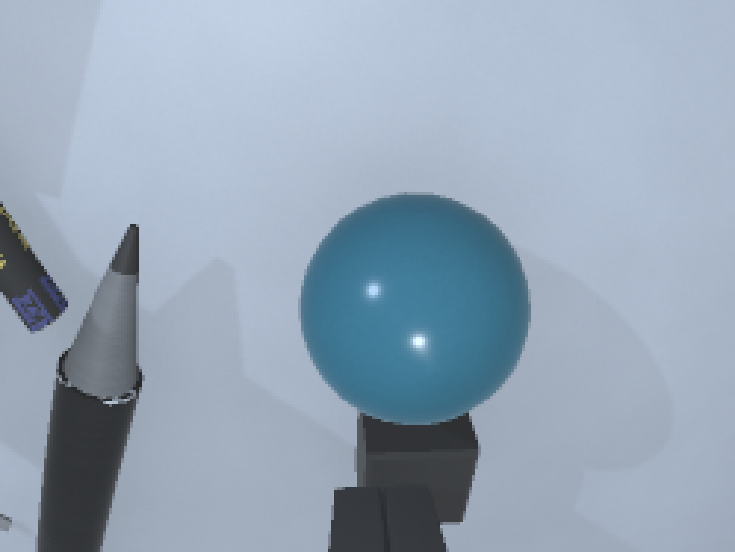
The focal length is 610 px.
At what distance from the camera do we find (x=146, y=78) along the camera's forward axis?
102 millimetres

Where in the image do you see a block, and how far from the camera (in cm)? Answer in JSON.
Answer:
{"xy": [420, 459], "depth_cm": 11.8}

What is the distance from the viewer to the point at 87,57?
0.099 meters

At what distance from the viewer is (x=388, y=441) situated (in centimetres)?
12.1

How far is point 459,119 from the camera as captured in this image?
0.111 metres

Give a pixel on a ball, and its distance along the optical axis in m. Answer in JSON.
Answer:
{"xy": [414, 308], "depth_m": 0.086}

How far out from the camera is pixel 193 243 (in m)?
0.118

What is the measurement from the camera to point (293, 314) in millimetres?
127

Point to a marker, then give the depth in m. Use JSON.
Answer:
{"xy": [87, 441], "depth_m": 0.116}
